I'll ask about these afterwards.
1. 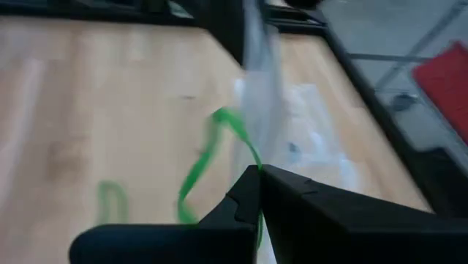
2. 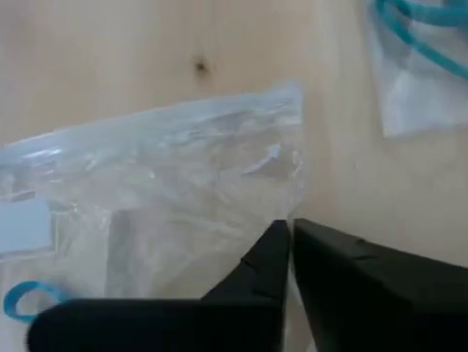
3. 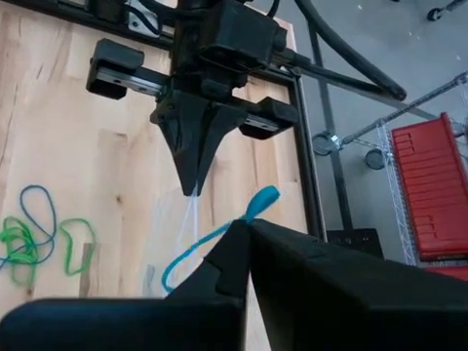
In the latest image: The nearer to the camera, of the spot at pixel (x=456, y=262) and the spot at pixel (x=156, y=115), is the spot at pixel (x=156, y=115).
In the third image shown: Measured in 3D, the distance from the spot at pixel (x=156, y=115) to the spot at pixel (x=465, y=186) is 129.9 centimeters.
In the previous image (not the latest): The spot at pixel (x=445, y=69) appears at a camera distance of 10.3 centimeters.
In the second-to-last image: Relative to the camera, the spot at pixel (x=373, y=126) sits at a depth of 10.5 centimeters.
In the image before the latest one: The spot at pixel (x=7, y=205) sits 13.9 centimeters from the camera.
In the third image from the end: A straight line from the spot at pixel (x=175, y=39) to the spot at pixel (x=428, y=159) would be 68.6 centimeters long.
